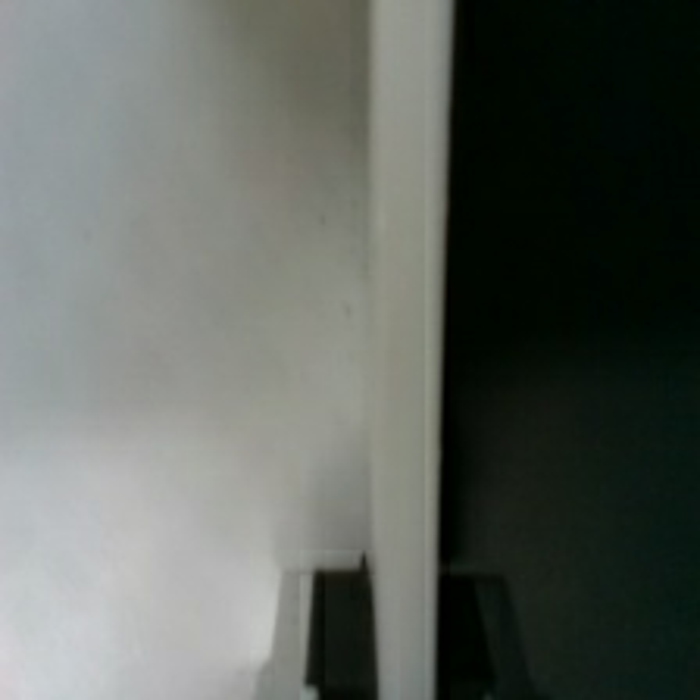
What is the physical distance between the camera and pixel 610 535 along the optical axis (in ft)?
0.316

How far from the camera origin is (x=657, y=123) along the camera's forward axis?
0.082 metres

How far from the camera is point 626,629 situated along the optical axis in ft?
0.330

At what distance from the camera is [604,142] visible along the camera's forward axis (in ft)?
0.269

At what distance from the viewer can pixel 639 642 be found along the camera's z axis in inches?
3.99

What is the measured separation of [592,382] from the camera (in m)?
0.090

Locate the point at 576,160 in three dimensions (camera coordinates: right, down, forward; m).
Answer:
(0.037, -0.017, 0.083)

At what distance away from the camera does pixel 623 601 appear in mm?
99

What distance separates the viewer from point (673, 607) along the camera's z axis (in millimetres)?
100

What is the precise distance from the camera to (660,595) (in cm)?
9.9

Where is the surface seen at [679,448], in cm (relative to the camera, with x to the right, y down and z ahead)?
(6.1, 1.1, 9.3)

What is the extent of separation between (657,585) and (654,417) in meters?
0.021

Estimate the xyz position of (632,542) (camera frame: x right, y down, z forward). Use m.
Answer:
(0.054, 0.022, 0.097)
